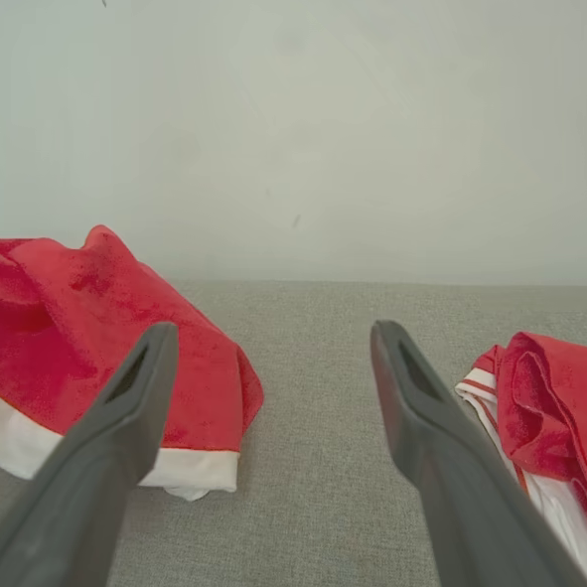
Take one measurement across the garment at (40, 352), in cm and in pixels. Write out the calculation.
Physical size ≈ 10.0 cm
Edge pixels: (24, 477), (55, 242)
Size in pixels = √((55 - 24)² + (477 - 242)²) = 237 px
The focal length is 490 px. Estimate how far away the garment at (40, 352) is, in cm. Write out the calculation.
Distance from the camera = focal length × physical size / size in pixels = 490 × 10.0 / 237 = 20.7 cm
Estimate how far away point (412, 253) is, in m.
0.57
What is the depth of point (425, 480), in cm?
7.9
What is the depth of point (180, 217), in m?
0.59
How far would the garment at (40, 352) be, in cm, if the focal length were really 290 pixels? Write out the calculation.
Distance from the camera = focal length × physical size / size in pixels = 290 × 10.0 / 237 = 12.2 cm
